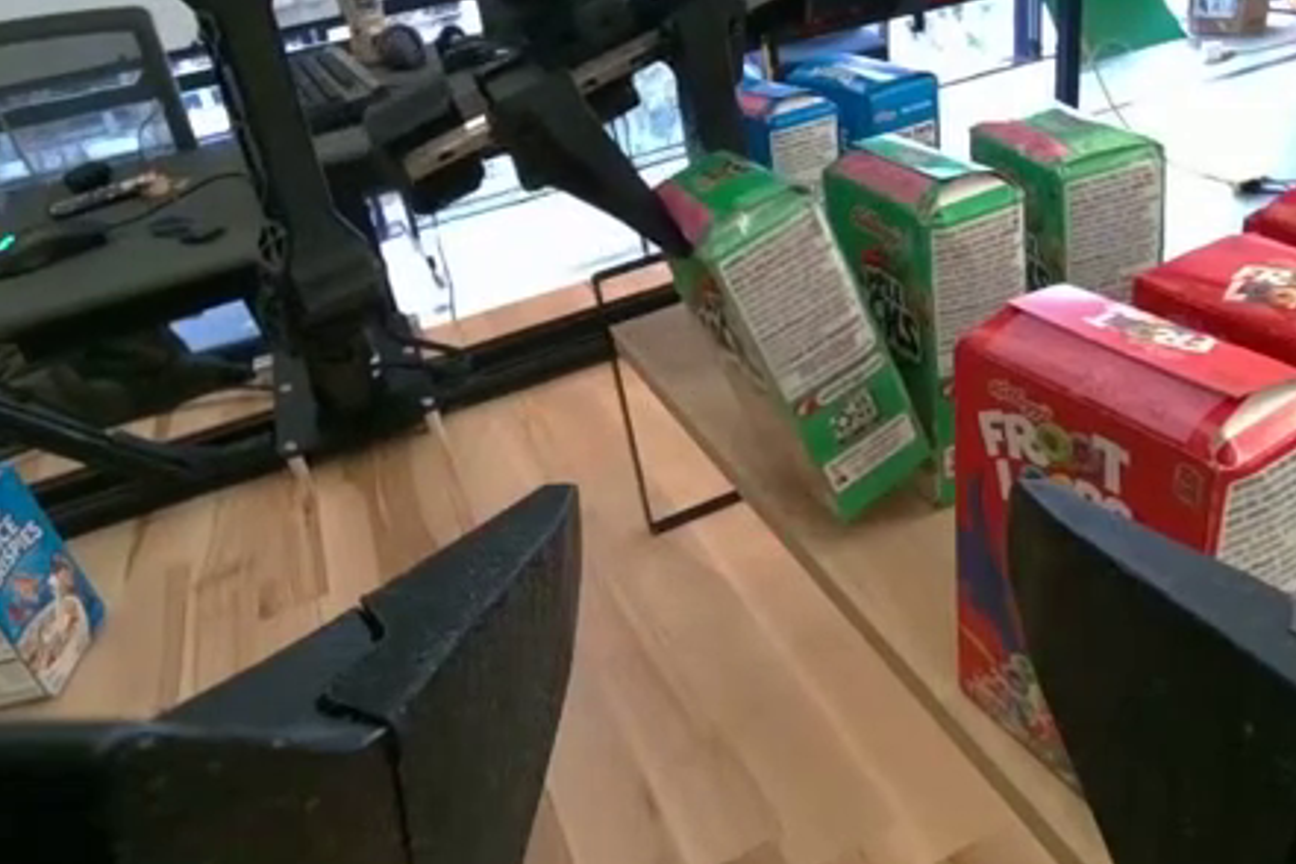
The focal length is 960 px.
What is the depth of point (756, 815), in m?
0.427
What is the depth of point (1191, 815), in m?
0.071
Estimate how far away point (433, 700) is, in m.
0.066
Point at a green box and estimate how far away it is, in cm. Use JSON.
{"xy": [765, 280], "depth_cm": 29.9}
